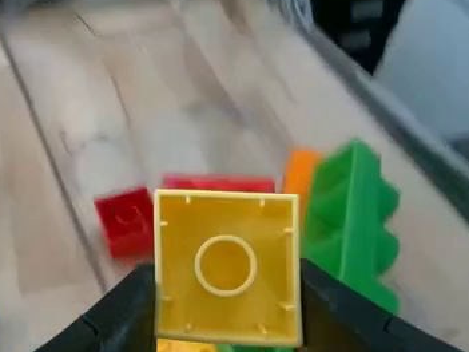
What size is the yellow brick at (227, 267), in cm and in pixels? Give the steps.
Physical span ≈ 3.2 cm
Endpoints: (227, 192), (227, 341)
Span in the image = 341 − 192 = 149 px
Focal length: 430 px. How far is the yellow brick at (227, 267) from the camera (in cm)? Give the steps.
Depth = focal length × physical span ÷ span in the image = 430 × 3.2 ÷ 149 = 9.2 cm
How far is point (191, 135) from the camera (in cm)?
31.2
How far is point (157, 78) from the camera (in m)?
0.350
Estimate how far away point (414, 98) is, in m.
1.466
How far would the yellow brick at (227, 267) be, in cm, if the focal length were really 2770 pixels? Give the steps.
Depth = focal length × physical span ÷ span in the image = 2770 × 3.2 ÷ 149 = 59.5 cm
